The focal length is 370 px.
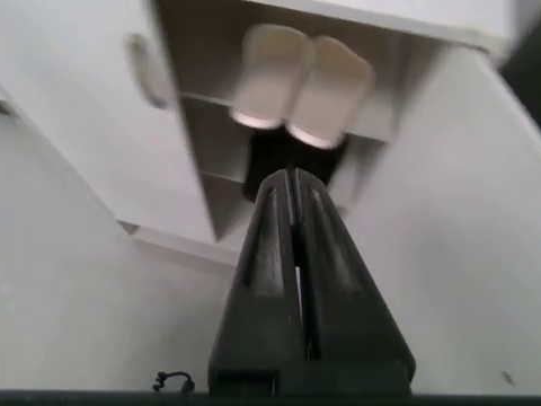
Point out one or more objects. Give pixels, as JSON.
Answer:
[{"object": "open door", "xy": [470, 226]}]

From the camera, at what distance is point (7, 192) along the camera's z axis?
1103 mm

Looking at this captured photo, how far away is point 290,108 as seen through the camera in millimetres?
500

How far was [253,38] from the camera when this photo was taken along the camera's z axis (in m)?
0.529

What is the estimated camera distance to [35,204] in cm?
108.5

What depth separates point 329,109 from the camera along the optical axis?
49.2 cm

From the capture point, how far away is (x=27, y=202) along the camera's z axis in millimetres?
1089

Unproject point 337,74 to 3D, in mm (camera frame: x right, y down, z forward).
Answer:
(92, -176, 508)

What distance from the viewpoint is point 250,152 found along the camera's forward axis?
0.736 m

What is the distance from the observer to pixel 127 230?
41.06 inches
